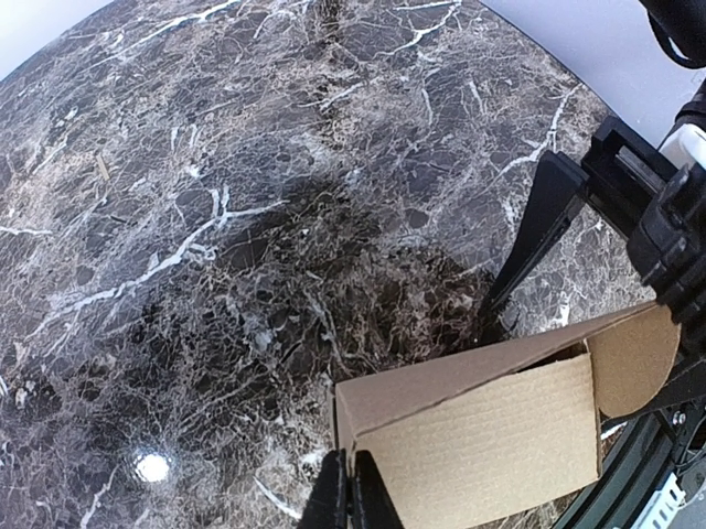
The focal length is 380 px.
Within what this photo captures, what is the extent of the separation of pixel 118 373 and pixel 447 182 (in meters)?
0.27

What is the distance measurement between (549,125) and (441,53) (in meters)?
0.13

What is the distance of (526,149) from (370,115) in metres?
0.14

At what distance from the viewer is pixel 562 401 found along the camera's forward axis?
12.7 cm

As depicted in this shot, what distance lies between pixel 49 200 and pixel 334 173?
0.24 meters

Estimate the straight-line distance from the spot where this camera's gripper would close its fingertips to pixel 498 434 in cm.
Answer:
6.4

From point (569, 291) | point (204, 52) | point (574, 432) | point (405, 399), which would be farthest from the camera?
point (204, 52)

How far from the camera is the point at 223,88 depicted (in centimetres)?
29.2

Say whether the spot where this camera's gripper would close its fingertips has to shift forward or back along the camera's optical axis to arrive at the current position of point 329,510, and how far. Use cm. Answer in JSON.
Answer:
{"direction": "back", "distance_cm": 2.9}

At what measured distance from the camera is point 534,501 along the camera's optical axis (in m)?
0.12

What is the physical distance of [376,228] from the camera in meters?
0.26

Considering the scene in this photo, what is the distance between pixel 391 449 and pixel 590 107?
1.317 ft

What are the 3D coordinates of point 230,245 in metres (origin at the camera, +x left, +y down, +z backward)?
(0.077, -0.014, -0.250)

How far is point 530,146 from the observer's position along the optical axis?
297 mm

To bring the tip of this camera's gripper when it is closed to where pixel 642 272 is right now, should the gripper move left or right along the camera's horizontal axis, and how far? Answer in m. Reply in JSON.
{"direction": "right", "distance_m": 0.054}

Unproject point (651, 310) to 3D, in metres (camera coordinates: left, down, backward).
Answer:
(-0.108, 0.015, -0.102)

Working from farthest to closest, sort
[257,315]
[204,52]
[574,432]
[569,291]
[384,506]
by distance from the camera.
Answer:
[204,52] → [569,291] → [257,315] → [574,432] → [384,506]

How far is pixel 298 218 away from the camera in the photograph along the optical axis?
10.20 inches

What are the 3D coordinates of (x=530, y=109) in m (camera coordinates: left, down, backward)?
(-0.179, -0.150, -0.312)

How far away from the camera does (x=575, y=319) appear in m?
0.25

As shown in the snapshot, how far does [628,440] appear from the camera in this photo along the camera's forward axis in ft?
0.73

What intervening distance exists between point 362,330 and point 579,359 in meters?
0.14

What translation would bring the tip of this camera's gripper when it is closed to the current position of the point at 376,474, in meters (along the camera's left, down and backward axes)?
(-0.005, -0.007, 0.016)

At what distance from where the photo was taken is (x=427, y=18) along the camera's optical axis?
1.126 ft

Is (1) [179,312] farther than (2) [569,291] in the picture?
No

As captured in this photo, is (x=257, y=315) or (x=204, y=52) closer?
(x=257, y=315)

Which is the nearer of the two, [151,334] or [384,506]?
[384,506]
